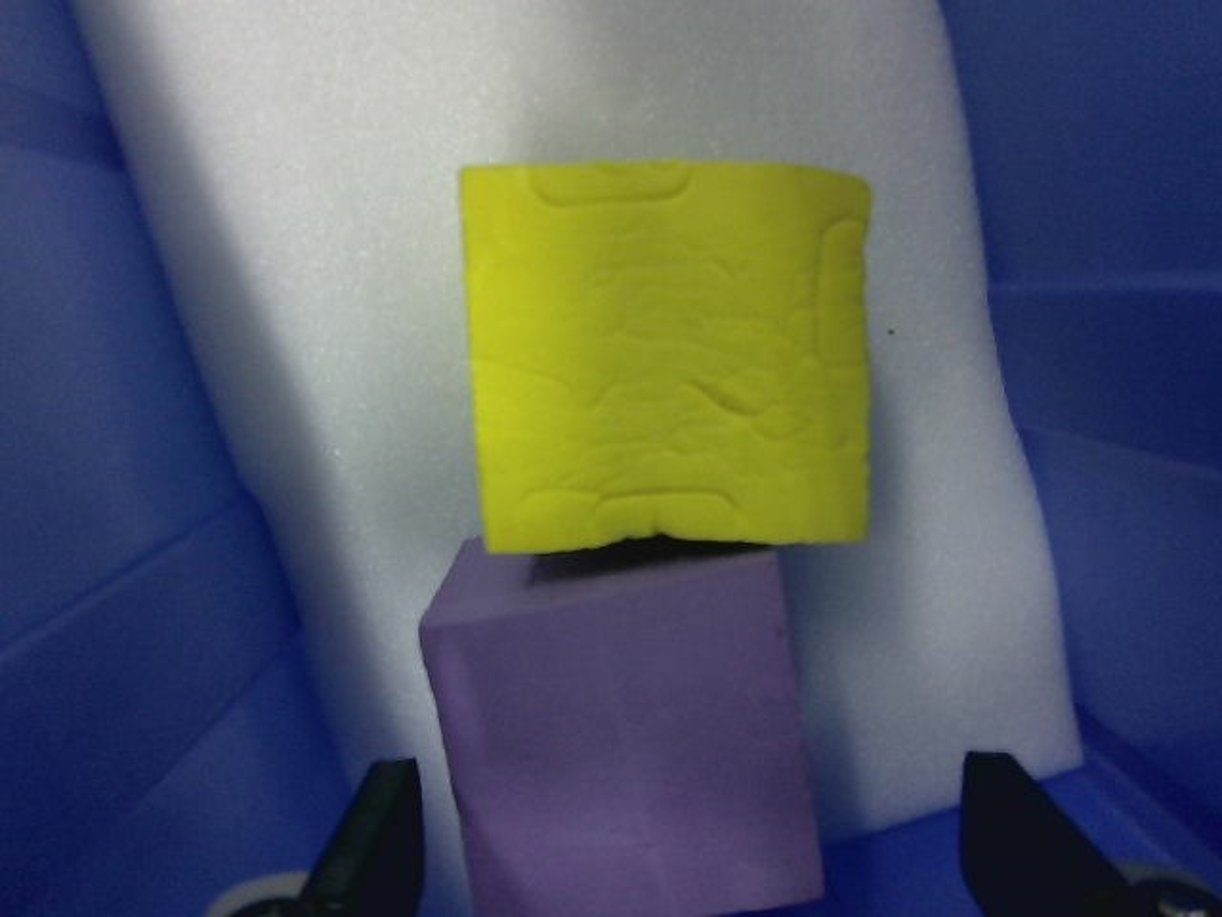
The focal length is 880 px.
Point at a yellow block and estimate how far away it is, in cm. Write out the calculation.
Location: (669, 354)
Edge pixels: (470, 360), (867, 351)
Size in pixels = sqrt((867 - 470)**2 + (360 - 351)**2) = 397 px
Real size ~ 6.0 cm
Distance from the camera = focal length * real size / size in pixels = 880 * 6.0 / 397 = 13.3 cm
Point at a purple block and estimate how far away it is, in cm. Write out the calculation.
Location: (621, 736)
Edge pixels: (445, 747), (801, 703)
Size in pixels = sqrt((801 - 445)**2 + (747 - 703)**2) = 359 px
Real size ~ 5.6 cm
Distance from the camera = focal length * real size / size in pixels = 880 * 5.6 / 359 = 13.7 cm
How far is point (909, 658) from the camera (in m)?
0.202
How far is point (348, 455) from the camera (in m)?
0.191
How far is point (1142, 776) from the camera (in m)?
0.189
